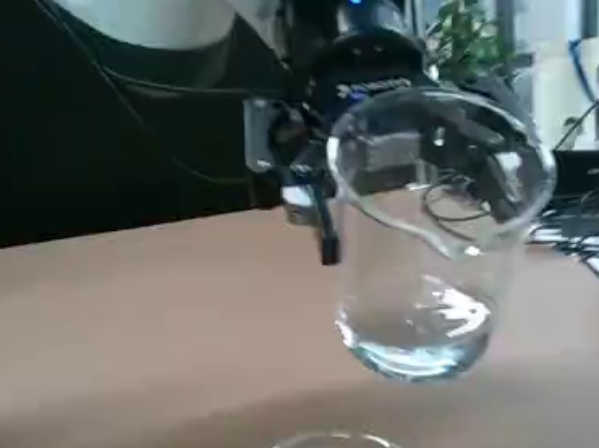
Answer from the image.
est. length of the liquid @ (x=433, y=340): 3.0 in
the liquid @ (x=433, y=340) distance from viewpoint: 12.1 in
